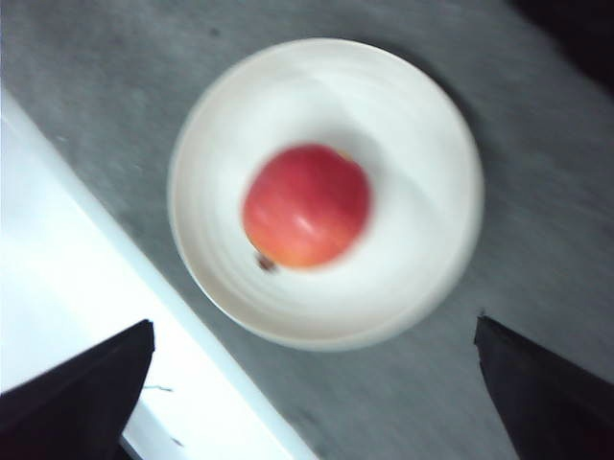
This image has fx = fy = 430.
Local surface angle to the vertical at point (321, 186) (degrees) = 60°
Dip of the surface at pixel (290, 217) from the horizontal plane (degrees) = 7°
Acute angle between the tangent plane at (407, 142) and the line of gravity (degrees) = 70°
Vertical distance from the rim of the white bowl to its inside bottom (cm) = 2.3 cm
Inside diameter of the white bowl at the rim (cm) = 18.8 cm
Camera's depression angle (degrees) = 76°
